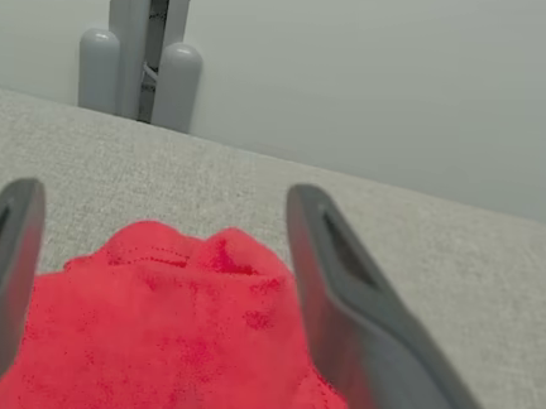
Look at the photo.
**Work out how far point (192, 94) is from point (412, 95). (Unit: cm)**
around 20.0 centimetres

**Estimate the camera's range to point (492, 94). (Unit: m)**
around 0.570 metres

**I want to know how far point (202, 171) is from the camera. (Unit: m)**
around 0.286 metres

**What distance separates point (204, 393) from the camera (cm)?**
around 15.9 centimetres

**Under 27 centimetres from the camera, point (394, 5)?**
no

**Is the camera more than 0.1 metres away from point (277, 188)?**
yes

